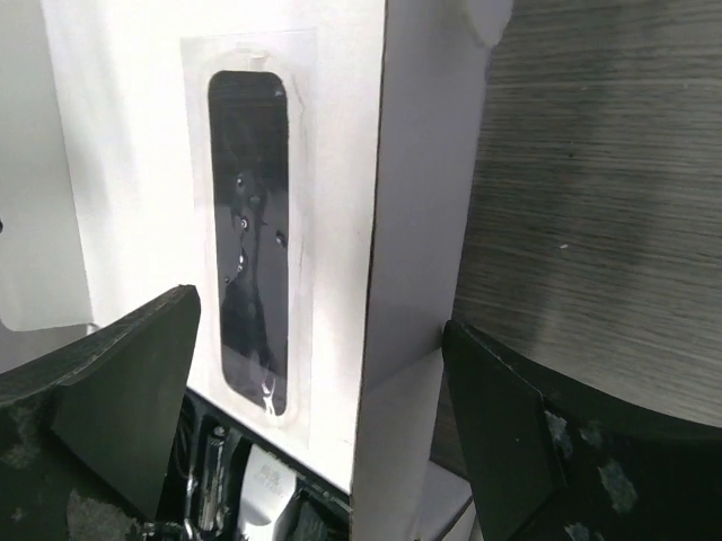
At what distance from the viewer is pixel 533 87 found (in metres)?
0.22

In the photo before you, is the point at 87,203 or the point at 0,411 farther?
the point at 87,203

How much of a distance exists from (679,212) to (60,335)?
1.768ft

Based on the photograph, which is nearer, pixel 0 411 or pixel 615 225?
pixel 0 411

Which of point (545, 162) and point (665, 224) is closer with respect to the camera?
point (665, 224)

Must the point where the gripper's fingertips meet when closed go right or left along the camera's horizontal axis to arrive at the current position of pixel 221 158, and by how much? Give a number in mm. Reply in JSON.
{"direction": "left", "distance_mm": 40}

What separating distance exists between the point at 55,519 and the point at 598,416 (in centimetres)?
8.4

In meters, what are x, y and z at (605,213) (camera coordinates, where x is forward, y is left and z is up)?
(0.204, -0.098, 0.023)

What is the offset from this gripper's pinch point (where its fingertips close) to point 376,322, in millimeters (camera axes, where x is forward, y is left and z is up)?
(-24, -18, 4)

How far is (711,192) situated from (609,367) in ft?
0.25

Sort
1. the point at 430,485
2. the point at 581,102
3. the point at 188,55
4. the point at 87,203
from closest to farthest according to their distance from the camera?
the point at 188,55
the point at 581,102
the point at 430,485
the point at 87,203

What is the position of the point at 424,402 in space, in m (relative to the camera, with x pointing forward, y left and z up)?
(0.153, -0.019, -0.041)

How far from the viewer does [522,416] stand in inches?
3.65

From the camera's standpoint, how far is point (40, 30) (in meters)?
0.25

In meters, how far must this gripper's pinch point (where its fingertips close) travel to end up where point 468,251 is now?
0.11

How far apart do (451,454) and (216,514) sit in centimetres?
14.5

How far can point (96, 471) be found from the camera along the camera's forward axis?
8.4cm

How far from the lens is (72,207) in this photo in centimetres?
28.3

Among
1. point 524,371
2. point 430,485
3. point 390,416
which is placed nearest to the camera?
point 524,371

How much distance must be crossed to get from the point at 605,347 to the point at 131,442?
0.602 feet

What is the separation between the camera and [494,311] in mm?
232

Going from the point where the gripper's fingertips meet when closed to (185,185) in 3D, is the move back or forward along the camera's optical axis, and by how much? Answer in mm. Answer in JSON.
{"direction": "forward", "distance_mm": 61}

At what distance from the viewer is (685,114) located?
7.37 inches

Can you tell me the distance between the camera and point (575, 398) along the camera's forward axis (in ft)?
0.28

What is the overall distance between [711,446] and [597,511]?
2.6 cm

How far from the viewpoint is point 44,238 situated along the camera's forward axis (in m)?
0.28

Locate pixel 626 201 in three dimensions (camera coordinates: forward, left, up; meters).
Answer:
(0.199, -0.104, 0.027)
